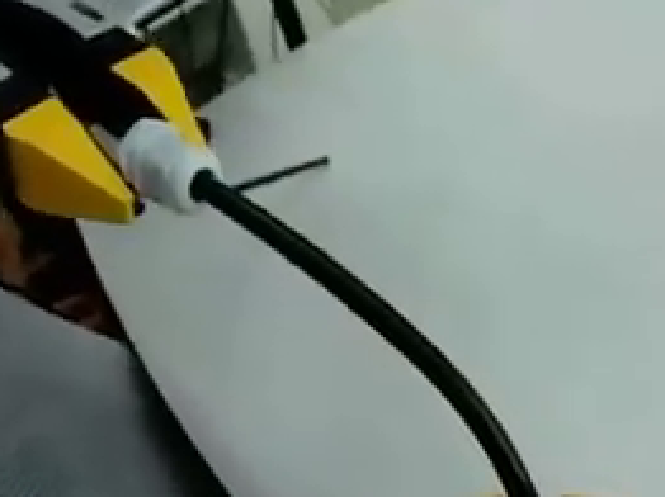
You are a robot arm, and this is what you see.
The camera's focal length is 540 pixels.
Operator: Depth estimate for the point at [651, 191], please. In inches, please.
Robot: 11.7 inches.
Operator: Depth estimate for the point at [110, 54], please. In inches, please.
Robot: 6.5 inches.
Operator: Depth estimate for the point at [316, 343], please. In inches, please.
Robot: 12.1 inches.
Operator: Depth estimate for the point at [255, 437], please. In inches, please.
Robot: 10.9 inches.
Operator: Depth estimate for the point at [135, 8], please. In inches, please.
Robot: 21.7 inches.
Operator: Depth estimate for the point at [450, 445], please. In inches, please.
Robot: 9.2 inches.
